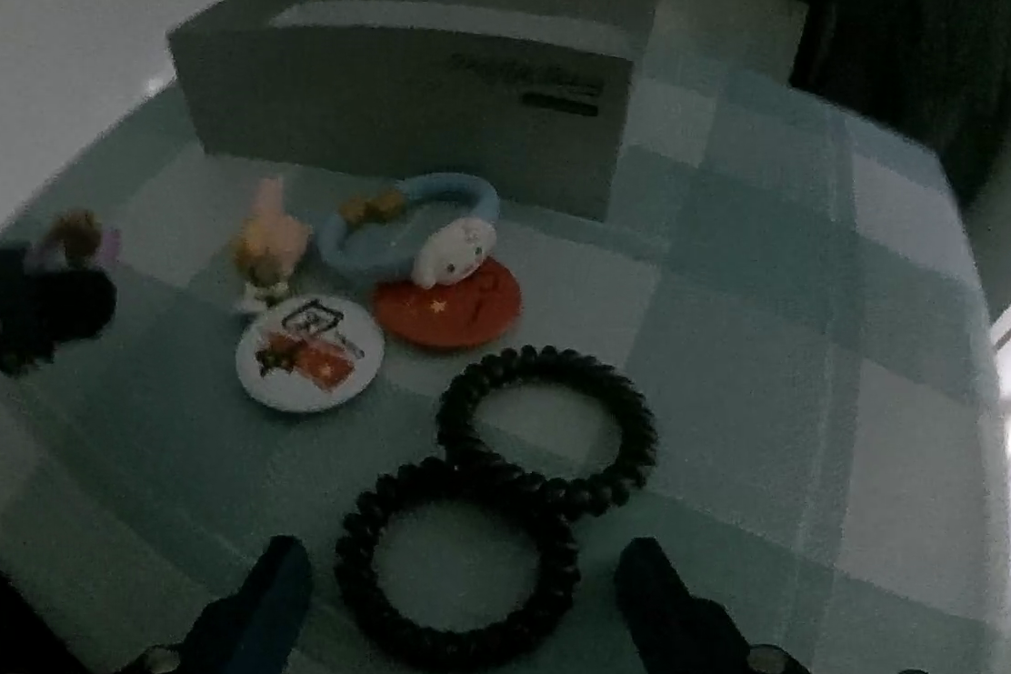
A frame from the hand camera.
> If the photo were rotated 180 degrees, would the white round badge be to the left or right of the red disc?
Options: right | left
right
> Two claims: the white round badge is to the left of the red disc, or the white round badge is to the right of the red disc, from the camera's view. Which direction appears in the true claim: left or right?
Options: left | right
left
